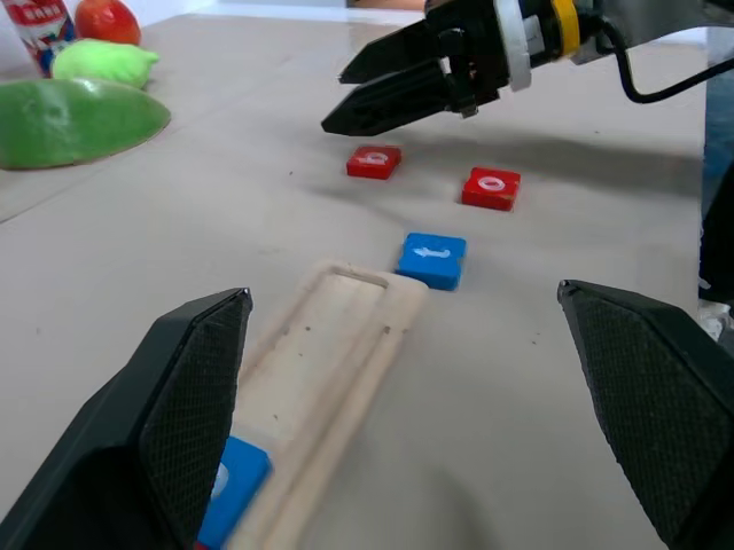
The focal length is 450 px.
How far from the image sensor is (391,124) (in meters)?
0.270

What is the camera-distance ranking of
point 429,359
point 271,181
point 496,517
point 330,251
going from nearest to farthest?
1. point 496,517
2. point 429,359
3. point 330,251
4. point 271,181

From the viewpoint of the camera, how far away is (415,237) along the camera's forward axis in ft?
0.765

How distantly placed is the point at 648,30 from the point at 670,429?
275 mm

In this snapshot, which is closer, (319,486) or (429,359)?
(319,486)

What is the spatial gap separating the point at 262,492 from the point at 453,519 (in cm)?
6.1

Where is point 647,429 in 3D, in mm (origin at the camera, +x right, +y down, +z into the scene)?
(44, 24, 71)

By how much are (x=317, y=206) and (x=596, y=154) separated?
0.192 metres

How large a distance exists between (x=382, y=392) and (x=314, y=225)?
120mm

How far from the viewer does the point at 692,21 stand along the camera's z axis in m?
0.249

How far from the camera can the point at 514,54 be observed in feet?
0.767

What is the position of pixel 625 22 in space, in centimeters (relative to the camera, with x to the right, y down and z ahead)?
(14.5, -14.5, 25.2)

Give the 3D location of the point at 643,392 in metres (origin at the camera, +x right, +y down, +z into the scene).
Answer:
(0.044, 0.019, 0.072)

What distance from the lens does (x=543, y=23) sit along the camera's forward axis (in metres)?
0.248

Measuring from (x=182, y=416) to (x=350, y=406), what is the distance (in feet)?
0.351

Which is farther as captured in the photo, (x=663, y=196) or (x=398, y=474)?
(x=663, y=196)

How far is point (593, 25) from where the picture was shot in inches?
9.85

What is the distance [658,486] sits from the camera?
0.222 feet

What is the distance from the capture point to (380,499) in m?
0.144

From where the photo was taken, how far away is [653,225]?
24.2 cm

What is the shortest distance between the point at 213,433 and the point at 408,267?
0.149m

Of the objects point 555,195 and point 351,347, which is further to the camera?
point 555,195

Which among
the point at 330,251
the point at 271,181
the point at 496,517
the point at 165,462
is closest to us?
the point at 165,462
